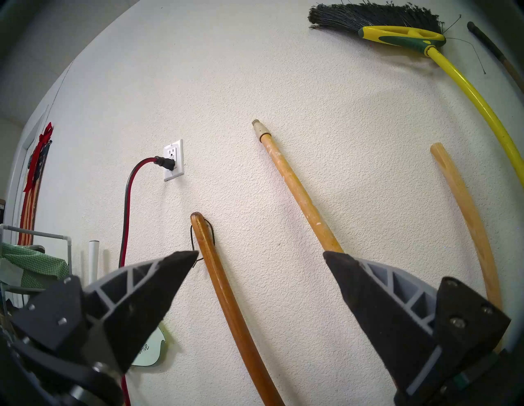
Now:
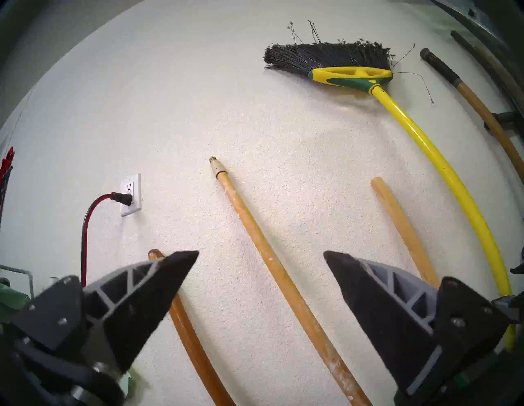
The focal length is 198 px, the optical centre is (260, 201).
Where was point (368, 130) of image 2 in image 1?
[425, 93]
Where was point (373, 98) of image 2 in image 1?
[429, 61]
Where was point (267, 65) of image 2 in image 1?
[312, 25]
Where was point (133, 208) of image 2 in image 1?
[175, 172]
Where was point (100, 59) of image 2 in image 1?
[137, 32]
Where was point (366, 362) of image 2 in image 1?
hidden
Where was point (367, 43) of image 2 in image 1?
[416, 8]
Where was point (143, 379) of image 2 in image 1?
[176, 342]
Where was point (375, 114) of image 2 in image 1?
[432, 77]
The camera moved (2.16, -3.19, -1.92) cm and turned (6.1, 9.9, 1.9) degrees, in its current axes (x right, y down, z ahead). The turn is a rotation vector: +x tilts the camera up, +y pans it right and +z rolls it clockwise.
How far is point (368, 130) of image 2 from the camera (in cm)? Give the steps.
In image 1: (425, 93)
Lens distortion: too large to triangulate
Depth by eye ≈ 47.1 cm
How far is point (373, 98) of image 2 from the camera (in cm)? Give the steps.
In image 1: (429, 61)
Lens distortion: too large to triangulate
Depth by eye ≈ 50.0 cm
